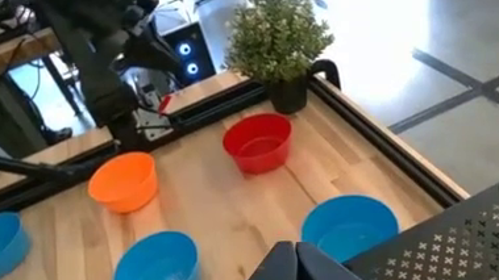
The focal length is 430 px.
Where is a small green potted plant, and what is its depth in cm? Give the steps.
Position in the image: (281, 38)
Endpoints: (232, 27), (313, 61)
Span in the image = sqrt((313 - 232)^2 + (61 - 27)^2) = 88 px
Real span: about 14.2 cm
Distance from the camera = focal length * real span / span in the image = 430 * 14.2 / 88 = 69.4 cm
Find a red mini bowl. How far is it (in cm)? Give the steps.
Position in the image: (257, 140)
Endpoints: (229, 153), (290, 133)
Span in the image = sqrt((290 - 229)^2 + (153 - 133)^2) = 64 px
Real span: about 11.0 cm
Distance from the camera = focal length * real span / span in the image = 430 * 11.0 / 64 = 73.9 cm
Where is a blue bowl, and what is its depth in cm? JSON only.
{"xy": [157, 272], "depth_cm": 60.1}
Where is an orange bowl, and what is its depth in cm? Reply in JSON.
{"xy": [123, 183], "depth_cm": 75.3}
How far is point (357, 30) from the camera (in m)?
2.79
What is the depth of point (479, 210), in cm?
38.4
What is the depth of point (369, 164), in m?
0.66
